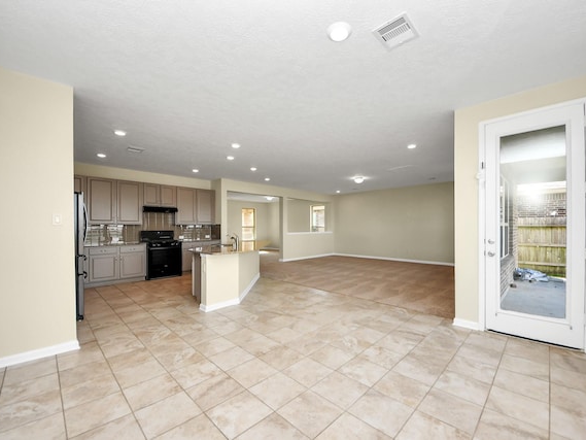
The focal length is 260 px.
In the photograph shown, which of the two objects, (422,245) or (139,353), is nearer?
(139,353)

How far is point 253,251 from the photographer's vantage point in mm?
4921

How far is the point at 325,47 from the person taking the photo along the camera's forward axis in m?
2.02

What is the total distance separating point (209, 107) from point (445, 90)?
8.51 ft

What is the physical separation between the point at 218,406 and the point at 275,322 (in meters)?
1.56

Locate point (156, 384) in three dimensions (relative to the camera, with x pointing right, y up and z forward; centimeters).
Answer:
(-107, -129, 206)

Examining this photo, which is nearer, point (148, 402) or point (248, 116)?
point (148, 402)

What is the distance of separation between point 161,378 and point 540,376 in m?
3.09

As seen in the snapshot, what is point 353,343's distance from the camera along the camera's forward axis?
2705 mm

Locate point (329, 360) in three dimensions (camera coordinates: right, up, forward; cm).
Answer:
(34, -129, 239)

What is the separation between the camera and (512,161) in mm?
2793

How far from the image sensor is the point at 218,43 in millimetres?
1995

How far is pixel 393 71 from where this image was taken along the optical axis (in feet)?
7.64

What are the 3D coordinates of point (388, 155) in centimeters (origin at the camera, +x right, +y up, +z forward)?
(188, 127, 500)

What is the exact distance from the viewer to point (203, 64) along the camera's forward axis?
226cm

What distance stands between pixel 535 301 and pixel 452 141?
8.59 ft

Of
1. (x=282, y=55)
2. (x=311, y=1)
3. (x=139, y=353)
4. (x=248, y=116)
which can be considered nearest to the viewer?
(x=311, y=1)

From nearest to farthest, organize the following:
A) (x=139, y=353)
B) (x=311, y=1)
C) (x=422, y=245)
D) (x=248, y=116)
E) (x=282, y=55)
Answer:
(x=311, y=1) < (x=282, y=55) < (x=139, y=353) < (x=248, y=116) < (x=422, y=245)

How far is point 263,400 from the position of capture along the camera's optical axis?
185 cm

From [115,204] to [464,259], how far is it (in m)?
6.60

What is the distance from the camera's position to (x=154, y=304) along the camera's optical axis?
4.12 metres

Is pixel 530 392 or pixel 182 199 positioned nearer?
pixel 530 392

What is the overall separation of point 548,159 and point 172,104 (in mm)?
4105
